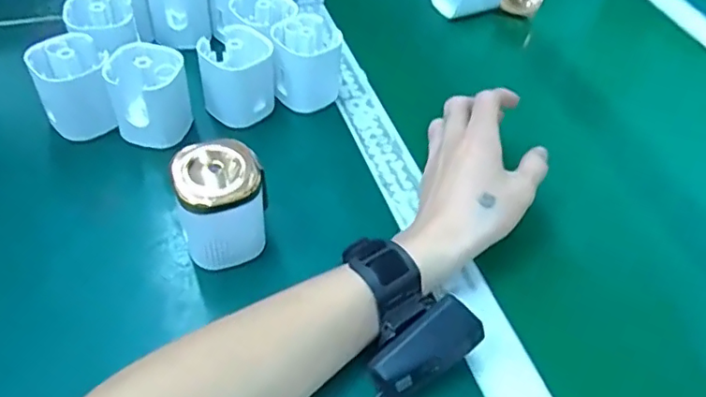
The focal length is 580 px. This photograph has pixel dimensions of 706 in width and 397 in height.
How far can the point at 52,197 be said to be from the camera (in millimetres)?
438

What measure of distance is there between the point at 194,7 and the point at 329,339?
0.36 meters

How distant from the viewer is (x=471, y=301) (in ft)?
1.33

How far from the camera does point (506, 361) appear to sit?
0.38 m

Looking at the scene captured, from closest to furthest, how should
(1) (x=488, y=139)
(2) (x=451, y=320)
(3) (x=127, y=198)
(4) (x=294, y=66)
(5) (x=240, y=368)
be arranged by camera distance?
(5) (x=240, y=368) → (2) (x=451, y=320) → (1) (x=488, y=139) → (3) (x=127, y=198) → (4) (x=294, y=66)

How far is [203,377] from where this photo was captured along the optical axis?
0.29m

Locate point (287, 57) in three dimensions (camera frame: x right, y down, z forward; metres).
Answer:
(-0.056, -0.121, 0.501)

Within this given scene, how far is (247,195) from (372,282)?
3.83 inches

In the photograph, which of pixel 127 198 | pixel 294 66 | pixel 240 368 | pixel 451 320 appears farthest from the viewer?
pixel 294 66

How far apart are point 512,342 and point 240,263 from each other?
0.20 meters

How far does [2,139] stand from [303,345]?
0.31 metres

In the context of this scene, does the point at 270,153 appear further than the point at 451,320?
Yes

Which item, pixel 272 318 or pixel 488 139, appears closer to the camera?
pixel 272 318

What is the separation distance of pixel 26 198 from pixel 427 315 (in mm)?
307

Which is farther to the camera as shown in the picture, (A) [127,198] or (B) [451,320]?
(A) [127,198]

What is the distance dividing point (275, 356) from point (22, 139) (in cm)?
29.9

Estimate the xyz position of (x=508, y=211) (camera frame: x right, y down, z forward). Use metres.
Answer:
(0.107, 0.009, 0.397)

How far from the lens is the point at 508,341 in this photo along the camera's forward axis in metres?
0.39

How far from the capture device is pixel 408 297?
358mm

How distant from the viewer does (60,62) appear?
0.46 metres

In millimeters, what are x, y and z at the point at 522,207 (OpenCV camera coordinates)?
(118, 6, 404)

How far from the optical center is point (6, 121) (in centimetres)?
47.1

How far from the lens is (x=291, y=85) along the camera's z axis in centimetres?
51.4
